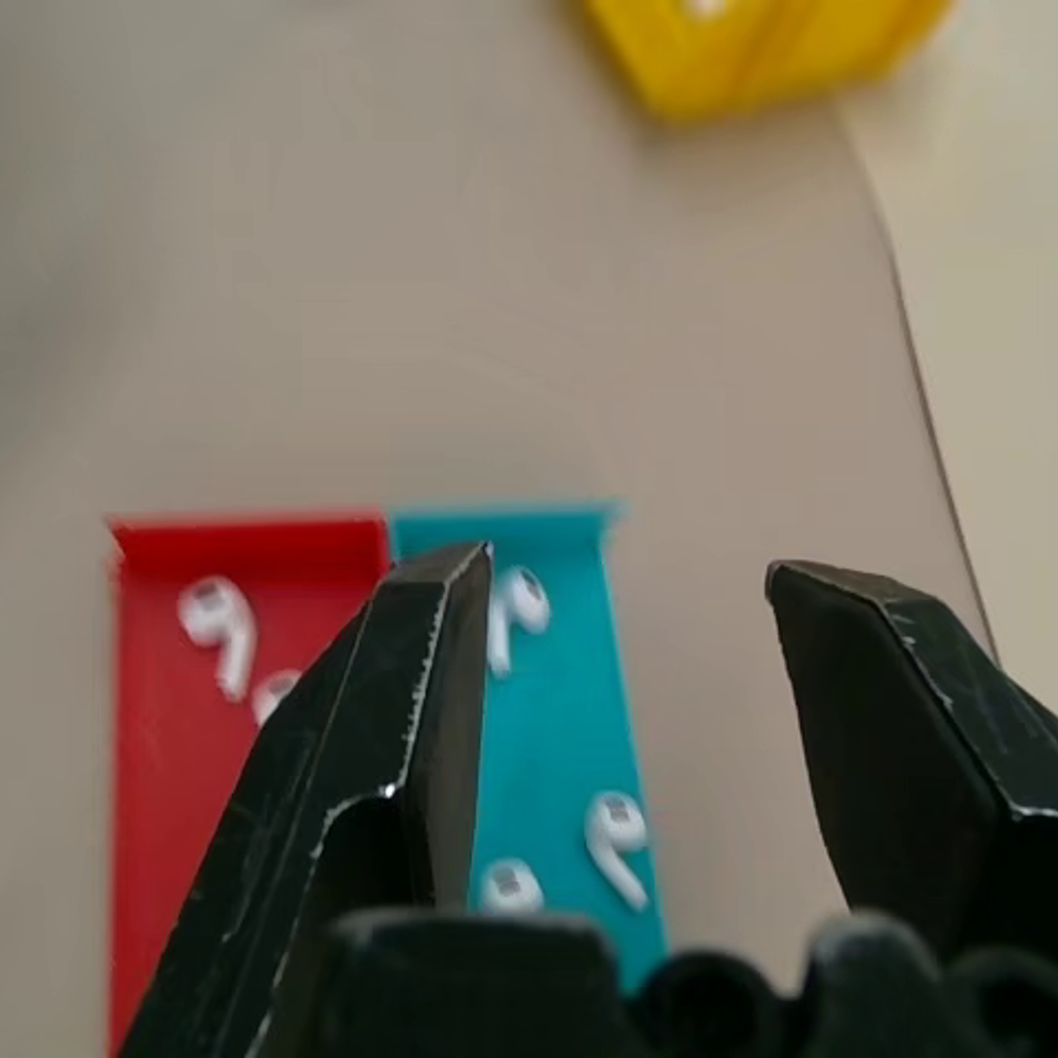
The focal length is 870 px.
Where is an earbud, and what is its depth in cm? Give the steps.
Location: (616, 827)
Edge pixels: (617, 792), (617, 889)
Apparent span = 889 − 792 = 97 px
Physical span ≈ 2.6 cm
Distance from the camera = focal length × physical span / apparent span = 870 × 2.6 / 97 = 23.3 cm
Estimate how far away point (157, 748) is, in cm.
23.6
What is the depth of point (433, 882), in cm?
6.5
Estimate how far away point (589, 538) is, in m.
0.278
